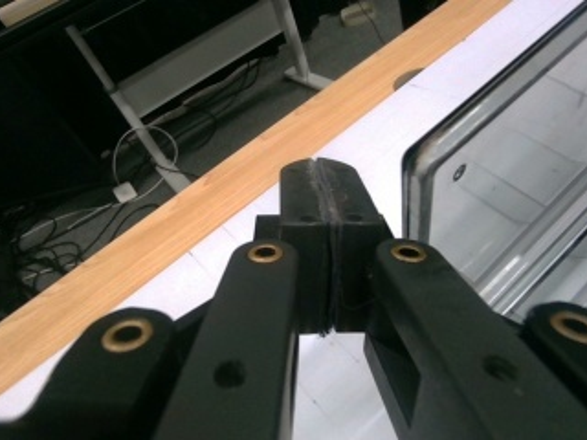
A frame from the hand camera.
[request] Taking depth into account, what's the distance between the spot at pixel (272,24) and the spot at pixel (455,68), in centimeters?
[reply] 147.3 centimeters
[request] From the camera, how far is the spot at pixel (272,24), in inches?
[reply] 64.6 inches
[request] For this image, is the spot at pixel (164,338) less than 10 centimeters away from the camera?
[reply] yes
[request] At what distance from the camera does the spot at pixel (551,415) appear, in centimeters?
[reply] 4.5 centimeters
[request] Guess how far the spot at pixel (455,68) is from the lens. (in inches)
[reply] 13.8 inches
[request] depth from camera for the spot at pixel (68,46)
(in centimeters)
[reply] 125.0 centimeters
